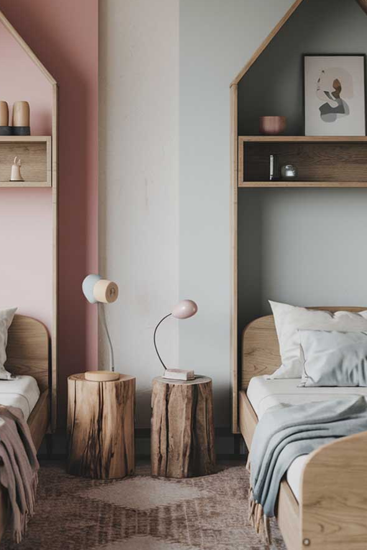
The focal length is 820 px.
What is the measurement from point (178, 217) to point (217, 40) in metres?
0.93

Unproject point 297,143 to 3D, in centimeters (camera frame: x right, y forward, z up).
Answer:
(58, 415, 67)

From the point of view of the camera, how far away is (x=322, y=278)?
426 centimetres

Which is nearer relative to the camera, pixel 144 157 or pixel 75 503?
pixel 75 503

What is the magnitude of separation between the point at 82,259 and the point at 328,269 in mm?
1260

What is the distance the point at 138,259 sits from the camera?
4214 mm

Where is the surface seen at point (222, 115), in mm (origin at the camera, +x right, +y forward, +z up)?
(201, 4150, 816)

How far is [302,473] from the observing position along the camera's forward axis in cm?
245

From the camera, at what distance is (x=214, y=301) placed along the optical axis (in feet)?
13.8

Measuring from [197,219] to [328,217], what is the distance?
672mm

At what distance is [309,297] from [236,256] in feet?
1.58

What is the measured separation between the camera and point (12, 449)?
2.89 metres

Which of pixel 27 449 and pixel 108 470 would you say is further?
pixel 108 470

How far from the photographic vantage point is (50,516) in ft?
11.0

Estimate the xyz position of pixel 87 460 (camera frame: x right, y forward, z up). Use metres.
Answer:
(-0.45, 3.83, -0.85)

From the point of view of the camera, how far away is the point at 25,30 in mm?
4059

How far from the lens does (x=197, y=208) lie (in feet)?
13.7

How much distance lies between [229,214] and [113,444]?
50.5 inches

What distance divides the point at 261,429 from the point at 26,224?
1.69 metres

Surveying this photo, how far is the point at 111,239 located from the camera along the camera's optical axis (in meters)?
4.20
